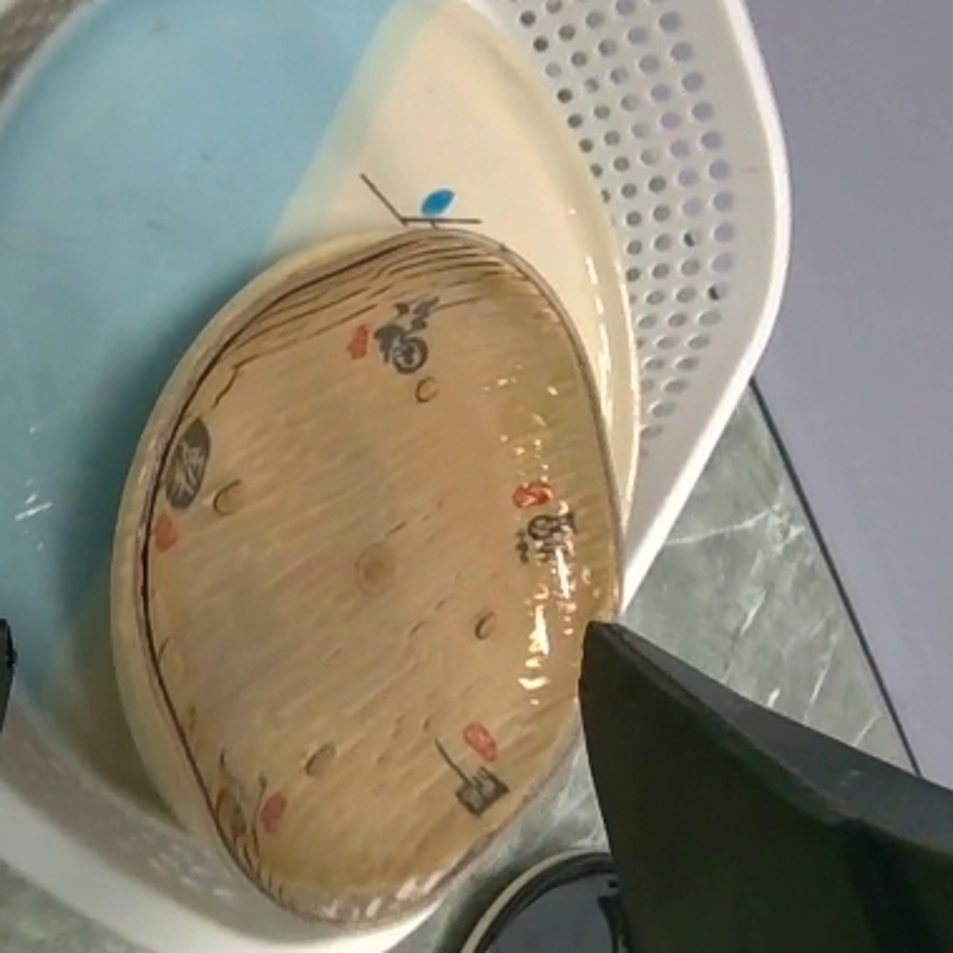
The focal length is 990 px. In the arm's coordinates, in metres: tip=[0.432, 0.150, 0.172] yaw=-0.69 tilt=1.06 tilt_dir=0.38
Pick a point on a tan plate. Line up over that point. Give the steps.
Tan plate: at (368, 546)
Spot straight below the gripper: (142, 613)
Offset right in the picture ~ 0.063 m
Offset up in the picture ~ 0.012 m
Picture right, in the arm's axes = (cos(yaw), sin(yaw)) = (cos(-0.69), sin(-0.69)) = (0.771, -0.637)
Picture up, in the arm's axes = (-sin(yaw), cos(yaw)) = (0.637, 0.771)
Move = offset right * picture right + offset up * picture up = 0.063 * (0.771, -0.637) + 0.012 * (0.637, 0.771) = (0.056, -0.031) m
Target = tip + move = (0.432, 0.150) + (0.056, -0.031) = (0.488, 0.119) m
Distance to move = sqrt(0.056**2 + (-0.031)**2) = 0.064 m
Lined up before the move (within 0.02 m)? 0.064 >= 0.02, so no
